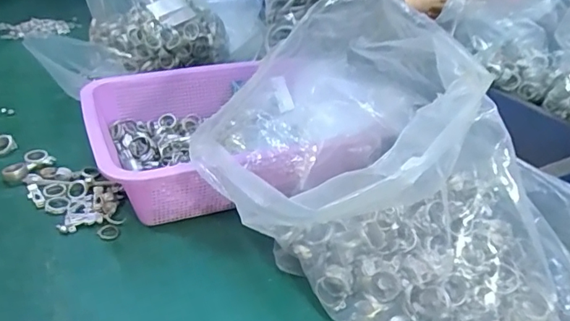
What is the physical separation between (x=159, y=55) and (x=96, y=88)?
0.579 feet

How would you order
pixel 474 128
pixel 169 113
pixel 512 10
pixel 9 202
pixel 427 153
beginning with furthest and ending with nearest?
pixel 512 10, pixel 169 113, pixel 9 202, pixel 474 128, pixel 427 153

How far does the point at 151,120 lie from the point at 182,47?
0.578ft

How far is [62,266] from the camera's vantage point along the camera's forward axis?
0.41 metres

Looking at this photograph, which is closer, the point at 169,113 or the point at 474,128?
the point at 474,128

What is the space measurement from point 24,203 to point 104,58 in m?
0.28

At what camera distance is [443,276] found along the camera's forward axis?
1.224 feet

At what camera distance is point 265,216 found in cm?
34.5

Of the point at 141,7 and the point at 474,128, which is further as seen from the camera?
the point at 141,7

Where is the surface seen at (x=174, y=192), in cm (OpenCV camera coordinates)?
(-10.0, 2.8, 42.8)

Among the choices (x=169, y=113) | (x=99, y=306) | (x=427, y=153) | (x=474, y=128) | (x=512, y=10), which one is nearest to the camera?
(x=427, y=153)

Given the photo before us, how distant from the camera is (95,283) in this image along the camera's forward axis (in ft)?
1.28

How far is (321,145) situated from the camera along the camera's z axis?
447 millimetres

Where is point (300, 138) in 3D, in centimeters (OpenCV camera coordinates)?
(1.2, -2.0, 43.7)

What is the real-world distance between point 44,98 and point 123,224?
0.31 m

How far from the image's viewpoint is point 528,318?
0.37 metres

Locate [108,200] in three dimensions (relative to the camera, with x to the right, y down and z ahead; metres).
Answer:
(-0.177, 0.040, 0.475)

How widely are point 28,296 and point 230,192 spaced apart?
189mm

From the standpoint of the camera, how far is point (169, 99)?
1.888ft

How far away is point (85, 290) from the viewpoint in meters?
0.38

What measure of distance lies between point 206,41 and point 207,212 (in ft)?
1.13

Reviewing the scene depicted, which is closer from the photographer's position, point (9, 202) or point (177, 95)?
point (9, 202)

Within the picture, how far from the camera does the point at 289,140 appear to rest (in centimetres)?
43.5
